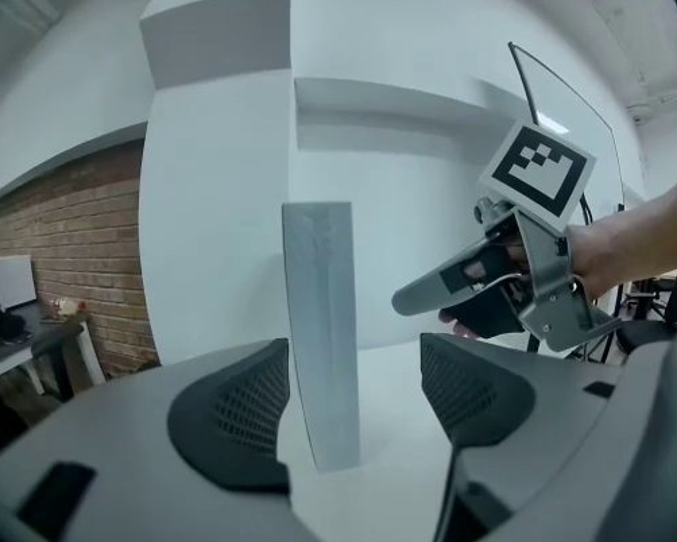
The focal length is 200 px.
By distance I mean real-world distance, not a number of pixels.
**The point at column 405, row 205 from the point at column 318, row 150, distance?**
344 millimeters.

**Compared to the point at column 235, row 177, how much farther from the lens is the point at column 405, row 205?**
238 millimeters.

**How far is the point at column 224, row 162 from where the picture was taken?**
398 millimeters.

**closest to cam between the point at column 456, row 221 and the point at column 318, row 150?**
The point at column 318, row 150.

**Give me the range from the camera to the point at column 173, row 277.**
436 millimeters.

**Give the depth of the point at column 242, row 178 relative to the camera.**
410 millimeters.

